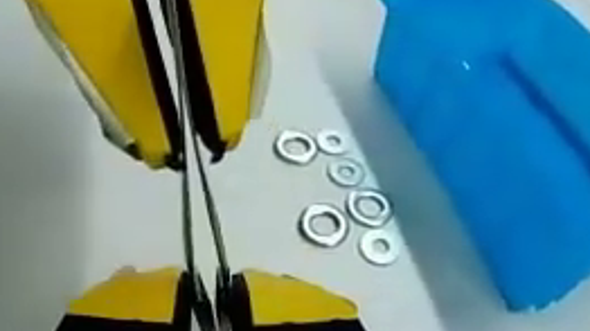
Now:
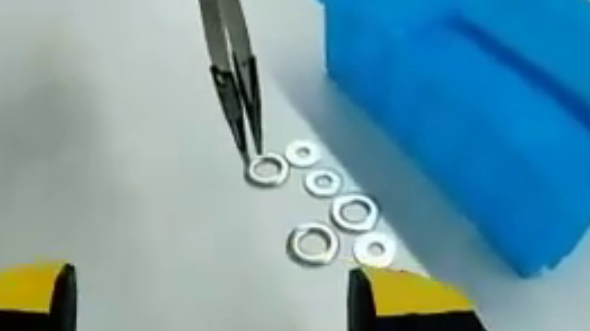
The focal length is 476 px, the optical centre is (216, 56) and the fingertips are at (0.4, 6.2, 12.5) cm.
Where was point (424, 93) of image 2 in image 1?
[460, 115]
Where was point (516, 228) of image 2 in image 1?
[515, 262]
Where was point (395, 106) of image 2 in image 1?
[430, 121]
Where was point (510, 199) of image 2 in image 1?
[515, 233]
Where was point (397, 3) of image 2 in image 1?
[455, 26]
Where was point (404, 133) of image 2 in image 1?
[432, 147]
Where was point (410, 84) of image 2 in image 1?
[449, 104]
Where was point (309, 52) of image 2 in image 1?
[361, 50]
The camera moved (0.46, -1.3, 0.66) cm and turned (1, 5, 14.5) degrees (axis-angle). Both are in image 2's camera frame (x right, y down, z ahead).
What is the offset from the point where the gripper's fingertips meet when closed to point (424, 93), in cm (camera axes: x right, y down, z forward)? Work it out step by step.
Same point in image 1: (460, 115)
Lens distortion: too large to triangulate
Estimated depth ≈ 16.7 cm
Right of the camera ≈ 7.8 cm
Down from the camera ≈ 1.4 cm
From the fingertips = (right, down, depth) - fingertips = (7.8, 1.4, 16.7) - (0.4, 6.2, 12.5) = (7.4, -4.8, 4.2) cm
Between the fingers? no
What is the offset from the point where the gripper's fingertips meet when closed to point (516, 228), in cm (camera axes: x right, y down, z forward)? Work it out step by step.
Same point in image 1: (515, 262)
Lens distortion: too large to triangulate
Estimated depth ≈ 13.1 cm
Right of the camera ≈ 10.2 cm
Down from the camera ≈ 5.9 cm
From the fingertips = (right, down, depth) - fingertips = (10.2, 5.9, 13.1) - (0.4, 6.2, 12.5) = (9.8, -0.3, 0.6) cm
Between the fingers? no
